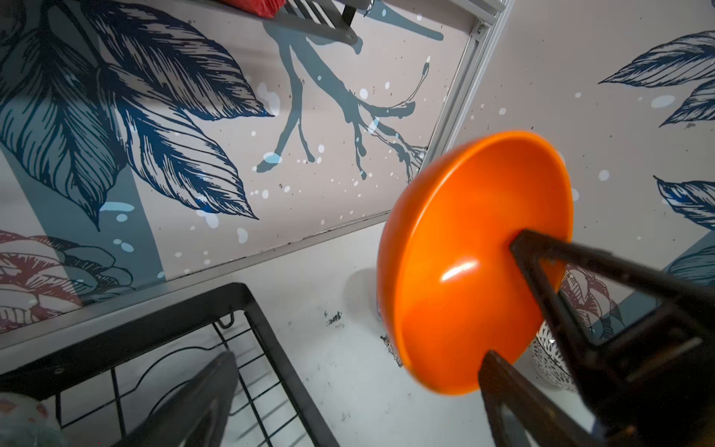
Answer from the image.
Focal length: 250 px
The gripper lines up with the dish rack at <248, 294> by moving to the left.
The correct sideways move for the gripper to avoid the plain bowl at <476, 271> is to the left.
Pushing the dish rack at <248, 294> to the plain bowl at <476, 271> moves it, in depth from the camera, closer
